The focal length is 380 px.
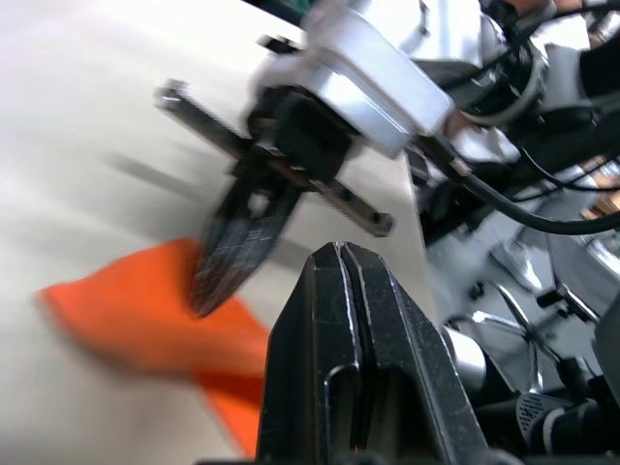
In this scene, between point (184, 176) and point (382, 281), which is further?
point (184, 176)

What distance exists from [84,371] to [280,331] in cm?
9.7

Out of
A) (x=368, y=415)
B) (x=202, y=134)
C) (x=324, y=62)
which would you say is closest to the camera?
(x=368, y=415)

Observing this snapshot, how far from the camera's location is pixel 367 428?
0.206ft

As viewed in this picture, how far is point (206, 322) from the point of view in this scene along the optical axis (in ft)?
0.503

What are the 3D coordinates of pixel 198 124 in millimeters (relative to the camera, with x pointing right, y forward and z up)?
(-52, 176, 50)

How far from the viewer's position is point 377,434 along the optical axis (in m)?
0.063

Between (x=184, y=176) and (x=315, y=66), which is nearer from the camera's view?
(x=315, y=66)

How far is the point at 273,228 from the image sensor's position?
0.170 metres

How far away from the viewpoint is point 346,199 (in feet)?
0.528

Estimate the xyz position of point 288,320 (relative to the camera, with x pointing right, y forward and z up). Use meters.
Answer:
(-0.004, 0.069, -0.016)

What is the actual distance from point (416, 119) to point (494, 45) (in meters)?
0.138

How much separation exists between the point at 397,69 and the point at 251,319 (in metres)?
0.112

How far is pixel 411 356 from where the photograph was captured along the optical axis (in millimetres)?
61

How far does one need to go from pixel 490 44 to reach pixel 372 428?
23.5 cm

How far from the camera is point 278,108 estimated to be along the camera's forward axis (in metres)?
0.142

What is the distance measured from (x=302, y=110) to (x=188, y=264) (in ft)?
0.260

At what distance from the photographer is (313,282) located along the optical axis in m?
0.072

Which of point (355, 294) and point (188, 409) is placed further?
point (188, 409)

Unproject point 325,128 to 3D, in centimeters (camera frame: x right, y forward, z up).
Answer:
(0.6, 14.3, 3.9)

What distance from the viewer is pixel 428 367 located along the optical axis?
0.200 ft

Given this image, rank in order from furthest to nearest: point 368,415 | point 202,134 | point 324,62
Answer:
1. point 202,134
2. point 324,62
3. point 368,415

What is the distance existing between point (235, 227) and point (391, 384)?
0.383ft
